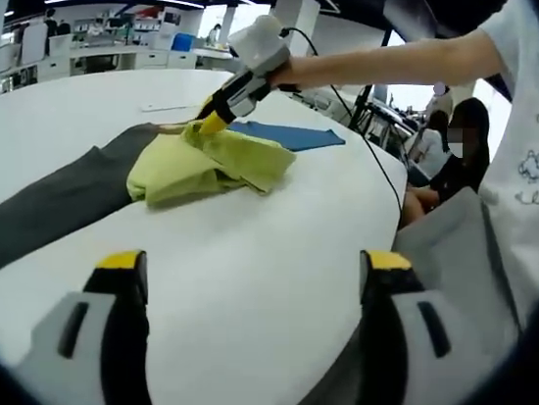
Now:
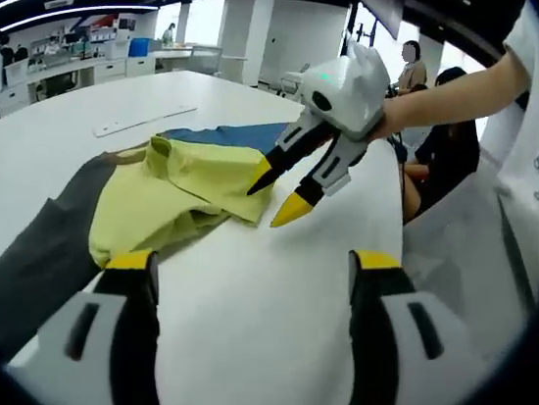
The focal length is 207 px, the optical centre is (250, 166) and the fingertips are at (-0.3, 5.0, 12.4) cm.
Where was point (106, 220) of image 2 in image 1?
[144, 167]
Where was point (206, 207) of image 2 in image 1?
[229, 171]
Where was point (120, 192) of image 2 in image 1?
[159, 151]
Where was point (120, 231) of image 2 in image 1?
[155, 175]
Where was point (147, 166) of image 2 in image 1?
[184, 137]
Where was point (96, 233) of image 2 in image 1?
[135, 174]
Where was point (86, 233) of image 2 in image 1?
[126, 173]
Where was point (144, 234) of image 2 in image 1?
[177, 179]
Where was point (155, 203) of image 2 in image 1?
[188, 161]
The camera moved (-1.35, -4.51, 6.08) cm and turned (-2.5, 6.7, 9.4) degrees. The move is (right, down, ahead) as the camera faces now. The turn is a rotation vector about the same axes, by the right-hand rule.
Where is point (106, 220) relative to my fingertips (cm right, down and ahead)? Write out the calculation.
In image 1: (144, 167)
Lens distortion: too large to triangulate
Depth ≈ 19.4 cm
Right of the camera ≈ -17.0 cm
Down from the camera ≈ 6.3 cm
Offset = (right, down, depth) - fingertips = (-17.0, 6.3, 19.4) - (-0.3, 5.0, 12.4) = (-16.7, 1.3, 7.0) cm
Is that point where the fingertips would close? no
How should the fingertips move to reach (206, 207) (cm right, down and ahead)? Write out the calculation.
In image 1: (229, 171)
Lens distortion: small
Corrected for the turn = (229, 171) rotated by (2.5, -6.7, -9.4) degrees = (205, 167)
Parallax in y = 167 - 207 = -40 px
Pixels from centre = 167 - 166 = 1 px
Depth = (focal length × move down - pixels from centre × move ahead) / parallax = (207 × (-4.51) - 1 × 6.08) / (-40) = (-933.57 - 6.08) / (-40) = -939.65 / (-40) = 23.5 cm
Right of the camera ≈ -5.2 cm
Down from the camera ≈ 4.7 cm
Offset = (right, down, depth) - fingertips = (-5.2, 4.7, 23.5) - (-0.3, 5.0, 12.4) = (-4.9, -0.3, 11.1) cm
Is that point where the fingertips would close? no
